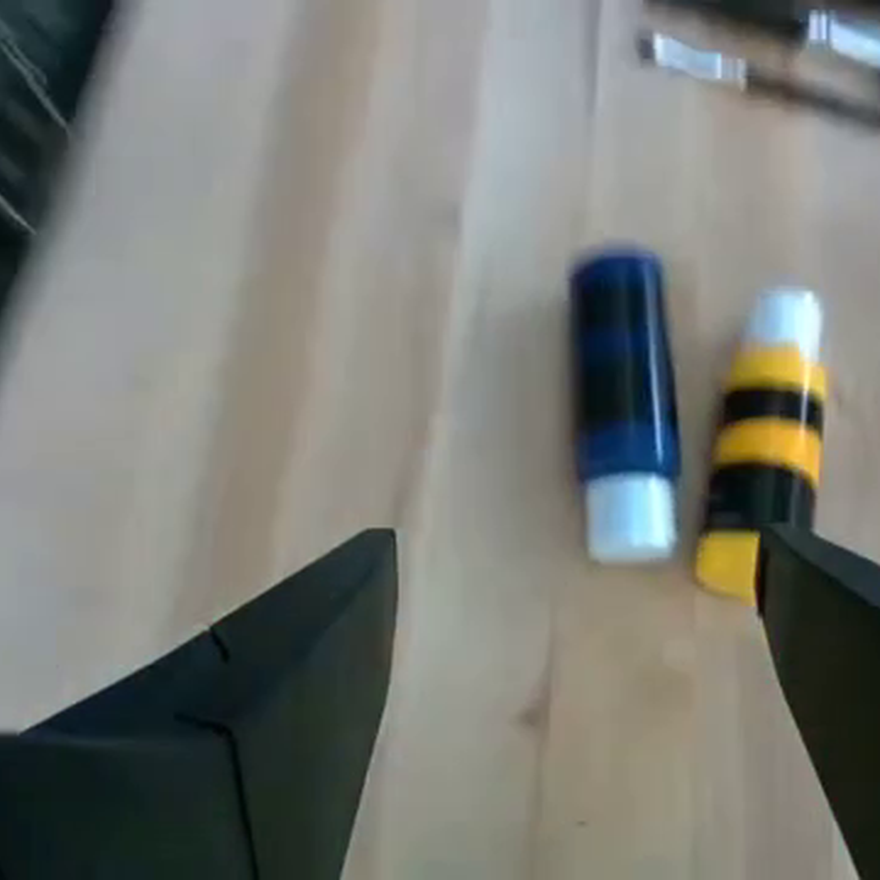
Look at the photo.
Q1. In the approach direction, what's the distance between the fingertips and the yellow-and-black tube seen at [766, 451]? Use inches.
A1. 5.1 inches

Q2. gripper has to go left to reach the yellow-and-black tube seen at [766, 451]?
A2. no

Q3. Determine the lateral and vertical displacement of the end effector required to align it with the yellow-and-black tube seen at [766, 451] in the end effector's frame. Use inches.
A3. 2.5 inches to the right, 1.3 inches down

